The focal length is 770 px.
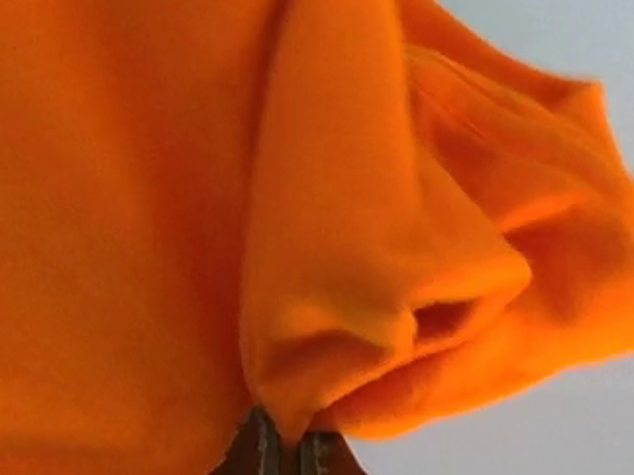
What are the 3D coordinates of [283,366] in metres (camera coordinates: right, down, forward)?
(-0.006, 0.024, 0.144)

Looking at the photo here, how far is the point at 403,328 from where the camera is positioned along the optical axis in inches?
5.72

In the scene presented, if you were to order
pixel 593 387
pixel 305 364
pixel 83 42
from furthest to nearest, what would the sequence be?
pixel 593 387, pixel 83 42, pixel 305 364

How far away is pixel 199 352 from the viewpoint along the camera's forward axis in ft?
0.566

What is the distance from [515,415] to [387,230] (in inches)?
8.90

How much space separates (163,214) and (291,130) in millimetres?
38

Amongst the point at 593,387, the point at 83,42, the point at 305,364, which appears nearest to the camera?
the point at 305,364

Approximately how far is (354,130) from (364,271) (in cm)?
3.1

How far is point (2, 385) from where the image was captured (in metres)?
0.170

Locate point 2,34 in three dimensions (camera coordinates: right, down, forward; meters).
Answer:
(-0.073, -0.047, 0.174)

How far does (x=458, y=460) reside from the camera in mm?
361

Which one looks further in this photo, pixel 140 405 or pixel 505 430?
pixel 505 430

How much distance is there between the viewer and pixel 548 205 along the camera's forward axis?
17.5 centimetres

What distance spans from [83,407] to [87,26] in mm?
88

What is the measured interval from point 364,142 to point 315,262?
2.7 cm

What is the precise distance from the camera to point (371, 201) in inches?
5.97

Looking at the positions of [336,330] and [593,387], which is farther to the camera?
[593,387]

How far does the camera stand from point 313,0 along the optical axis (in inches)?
6.86

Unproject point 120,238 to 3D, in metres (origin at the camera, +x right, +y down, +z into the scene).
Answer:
(-0.045, 0.000, 0.176)

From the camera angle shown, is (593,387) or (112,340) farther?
(593,387)

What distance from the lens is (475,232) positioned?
159 millimetres

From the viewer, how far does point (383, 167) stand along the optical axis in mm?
155
